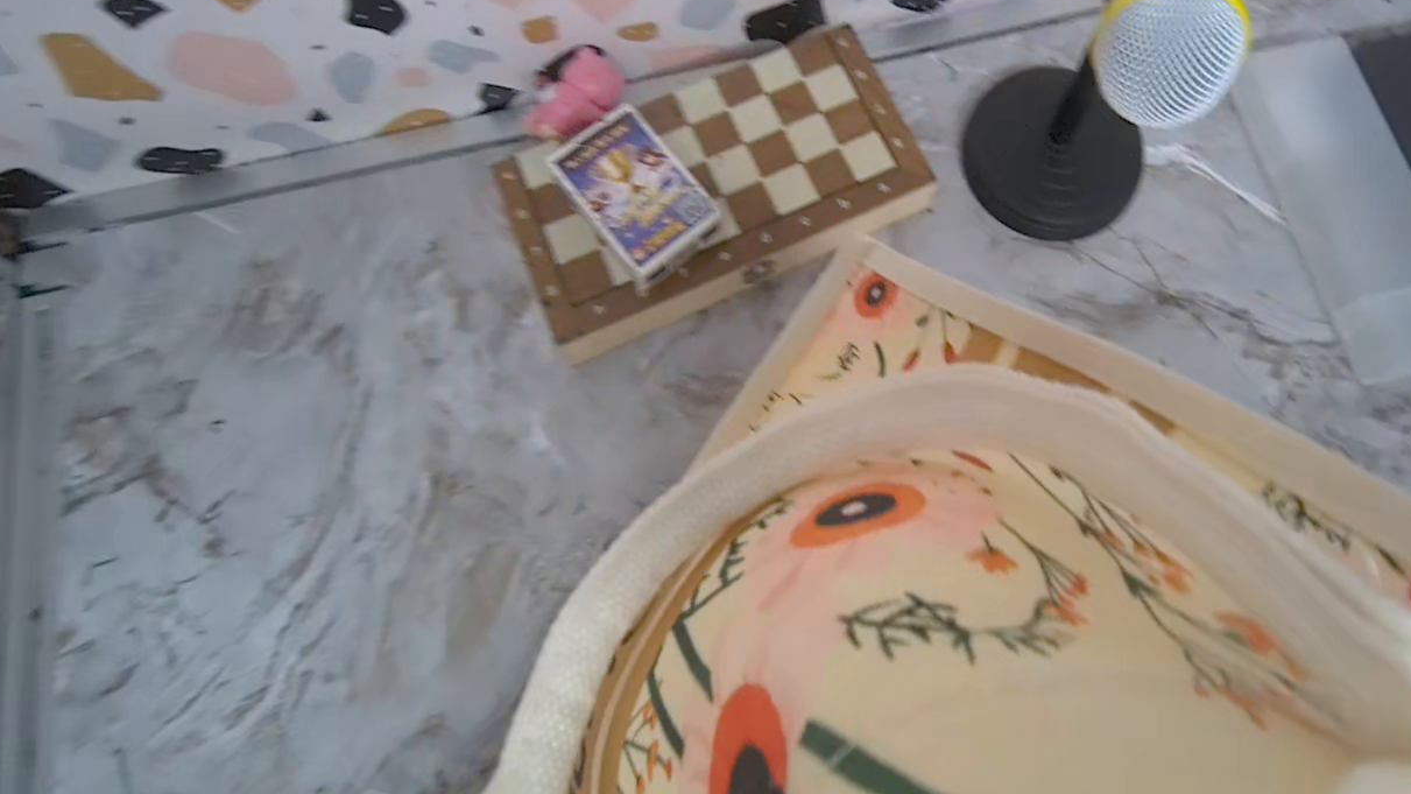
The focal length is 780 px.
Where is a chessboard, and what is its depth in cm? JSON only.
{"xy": [792, 139], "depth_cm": 46.9}
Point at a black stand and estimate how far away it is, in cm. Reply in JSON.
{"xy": [1049, 148], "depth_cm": 48.7}
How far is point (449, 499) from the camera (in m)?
0.432
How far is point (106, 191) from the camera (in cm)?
49.7
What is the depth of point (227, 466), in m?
0.434
